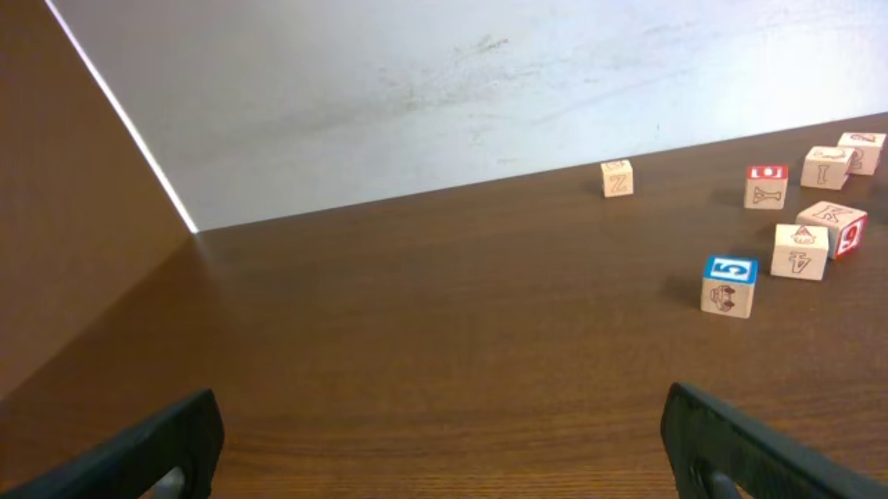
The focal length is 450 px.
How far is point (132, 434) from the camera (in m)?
0.072
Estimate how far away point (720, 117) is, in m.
0.543
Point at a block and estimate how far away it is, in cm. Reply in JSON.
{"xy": [729, 276], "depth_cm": 30.3}
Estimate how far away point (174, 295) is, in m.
0.550
